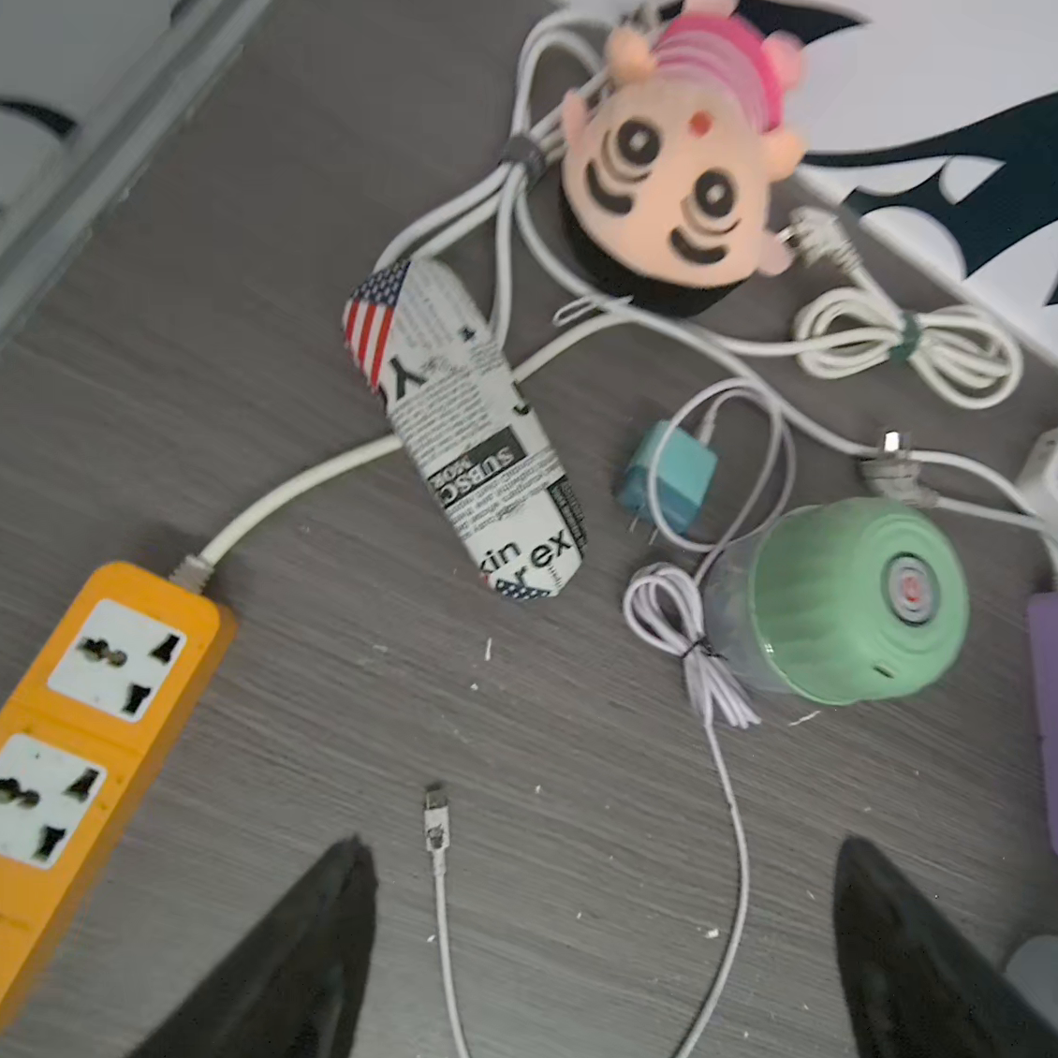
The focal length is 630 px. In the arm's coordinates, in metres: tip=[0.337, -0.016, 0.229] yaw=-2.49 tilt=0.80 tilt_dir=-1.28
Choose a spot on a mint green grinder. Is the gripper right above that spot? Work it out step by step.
Mint green grinder: pixel (837, 602)
Spot straight below the gripper: (428, 766)
Error right in the image ~ 0.143 m
Error up in the image ~ 0.062 m
Image right, in the arm's axes = (cos(yaw), sin(yaw)) = (cos(-2.49), sin(-2.49)) = (-0.795, -0.606)
Image up, in the arm's axes = (-sin(yaw), cos(yaw)) = (0.606, -0.795)
Move = error right * image right + error up * image up = 0.143 * (-0.795, -0.606) + 0.062 * (0.606, -0.795) = (-0.076, -0.136) m
Goal = tip + move = (0.337, -0.016) + (-0.076, -0.136) = (0.261, -0.152) m
Length of the move = sqrt((-0.076)**2 + (-0.136)**2) = 0.156 m
Lined up (within 0.02 m)? 0.156 >= 0.02, so no
